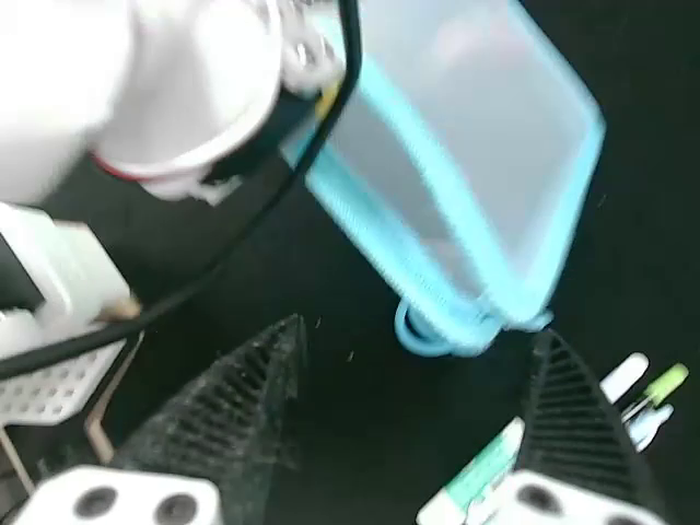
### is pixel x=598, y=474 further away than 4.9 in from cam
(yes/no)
No

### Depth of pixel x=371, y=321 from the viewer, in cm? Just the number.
29.9

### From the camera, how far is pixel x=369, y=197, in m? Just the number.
0.166

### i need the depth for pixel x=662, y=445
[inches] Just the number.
12.3

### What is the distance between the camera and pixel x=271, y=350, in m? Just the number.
0.115

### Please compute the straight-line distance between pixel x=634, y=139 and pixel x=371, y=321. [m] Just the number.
0.201

